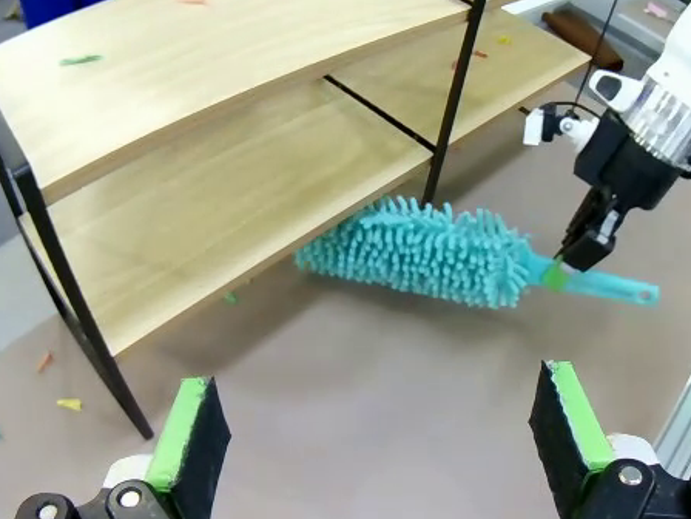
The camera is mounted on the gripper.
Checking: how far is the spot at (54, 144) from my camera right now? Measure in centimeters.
30.9 cm
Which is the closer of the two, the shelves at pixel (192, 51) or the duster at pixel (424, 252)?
The shelves
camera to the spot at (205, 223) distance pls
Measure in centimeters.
51.4 cm
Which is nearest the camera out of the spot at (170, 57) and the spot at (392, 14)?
The spot at (170, 57)
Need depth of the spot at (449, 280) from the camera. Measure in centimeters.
57.8 cm
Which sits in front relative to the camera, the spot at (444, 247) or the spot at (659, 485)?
The spot at (659, 485)
